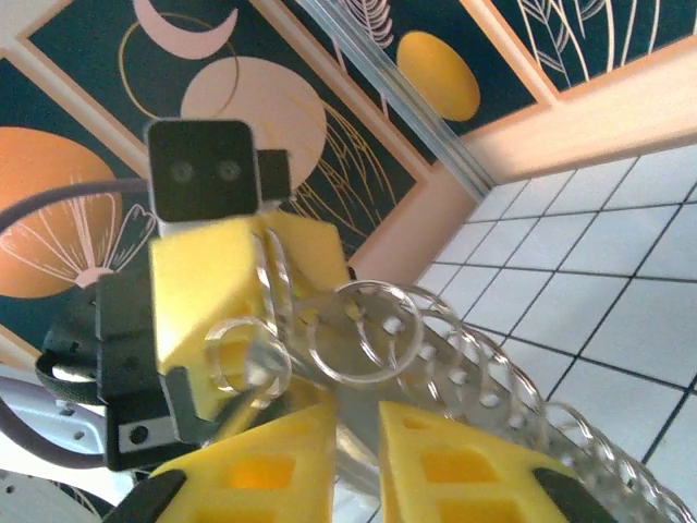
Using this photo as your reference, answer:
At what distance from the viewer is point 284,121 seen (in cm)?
77.5

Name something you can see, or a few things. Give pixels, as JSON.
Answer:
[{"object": "keyring stand painted wall panels", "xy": [65, 175]}]

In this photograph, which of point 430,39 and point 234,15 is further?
point 234,15

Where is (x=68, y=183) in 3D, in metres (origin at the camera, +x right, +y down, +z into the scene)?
(-0.443, -0.130, 0.674)

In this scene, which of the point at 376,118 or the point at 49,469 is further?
the point at 376,118

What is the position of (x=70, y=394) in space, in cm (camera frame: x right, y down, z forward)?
(-14.3, 6.6, 21.8)

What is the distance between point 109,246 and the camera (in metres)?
0.696

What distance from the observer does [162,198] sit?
0.548 ft

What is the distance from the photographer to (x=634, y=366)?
353mm

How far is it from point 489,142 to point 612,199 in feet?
0.992

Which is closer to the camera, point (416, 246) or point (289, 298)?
point (289, 298)

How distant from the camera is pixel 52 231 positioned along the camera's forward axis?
67.1 centimetres

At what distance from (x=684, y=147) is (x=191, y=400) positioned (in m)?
0.607

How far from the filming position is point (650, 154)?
1.754 ft

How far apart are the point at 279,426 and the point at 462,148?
84.6 centimetres

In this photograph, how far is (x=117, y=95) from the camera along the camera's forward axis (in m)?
0.690

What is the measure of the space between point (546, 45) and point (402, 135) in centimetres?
32.8

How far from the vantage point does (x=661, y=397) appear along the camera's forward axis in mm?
319
